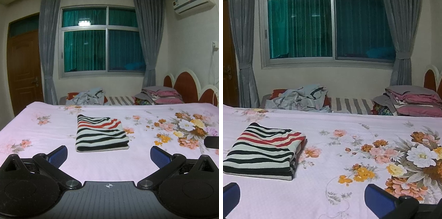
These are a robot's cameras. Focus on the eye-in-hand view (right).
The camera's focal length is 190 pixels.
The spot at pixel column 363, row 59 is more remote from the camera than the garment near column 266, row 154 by 5.8 ft.
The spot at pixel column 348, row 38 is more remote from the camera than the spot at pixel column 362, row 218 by 6.2 ft.
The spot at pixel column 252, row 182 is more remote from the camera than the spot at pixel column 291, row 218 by 0.3 ft.
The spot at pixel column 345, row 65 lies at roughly 7.5 ft from the camera.
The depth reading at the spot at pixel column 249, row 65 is 7.1 ft.
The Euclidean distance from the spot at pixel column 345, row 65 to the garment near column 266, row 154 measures 6.2 ft.
